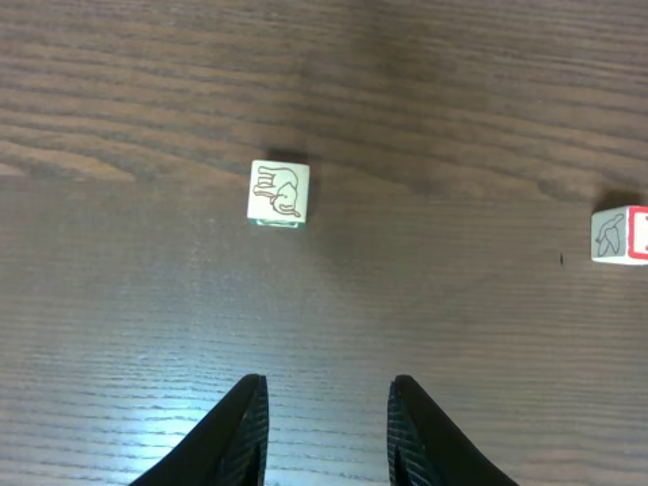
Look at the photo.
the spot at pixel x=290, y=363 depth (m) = 0.248
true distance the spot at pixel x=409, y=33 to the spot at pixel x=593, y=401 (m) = 0.250
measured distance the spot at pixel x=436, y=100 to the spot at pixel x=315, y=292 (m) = 0.138
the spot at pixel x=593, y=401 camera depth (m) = 0.259
